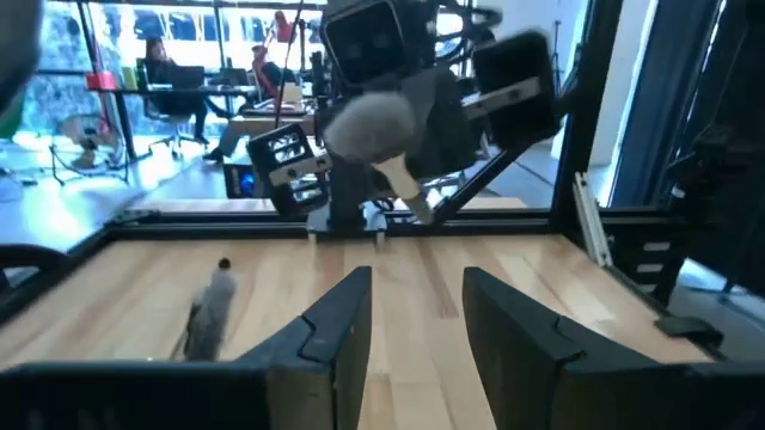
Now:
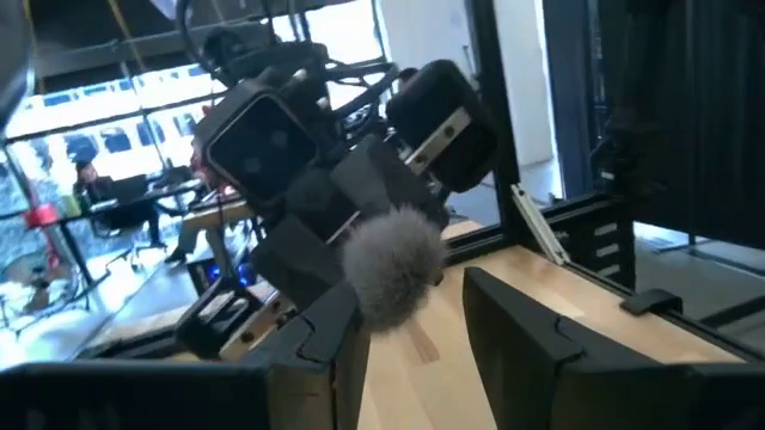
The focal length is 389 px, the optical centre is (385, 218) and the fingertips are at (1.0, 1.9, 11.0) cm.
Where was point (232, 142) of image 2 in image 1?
[347, 26]
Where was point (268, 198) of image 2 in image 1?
[354, 82]
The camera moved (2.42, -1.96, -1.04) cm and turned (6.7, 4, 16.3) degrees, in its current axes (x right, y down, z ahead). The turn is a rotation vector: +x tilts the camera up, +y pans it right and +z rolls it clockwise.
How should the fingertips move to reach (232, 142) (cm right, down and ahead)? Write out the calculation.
In image 1: (347, 26)
Lens distortion: small
Without the rotation = (347, 26) rotated by (-6.7, -4, -16.3) degrees = (278, 98)
Parallax in x = 278 − 232 = 46 px
Pixels from centre = 278 − 385 = -107 px
Depth = (focal length × move right − pixels from centre × move ahead) ÷ parallax = (389 × 2.42 − (-107) × (-1.04)) ÷ 46 = (941.38 − 111.28) ÷ 46 = 830.1 ÷ 46 = 18.0 cm
Right of the camera = (x − centre x) × depth ÷ focal length = (232 − 385) × 18.0 ÷ 389 = -7.1 cm
Down from the camera = (y − centre y) × depth ÷ focal length = (142 − 218) × 18.0 ÷ 389 = -3.5 cm
From the fingertips = (right, down, depth) − fingertips = (-7.1, -3.5, 18.0) − (1.0, 1.9, 11.0) = (-8.1, -5.4, 7.0) cm
Between the fingers? no
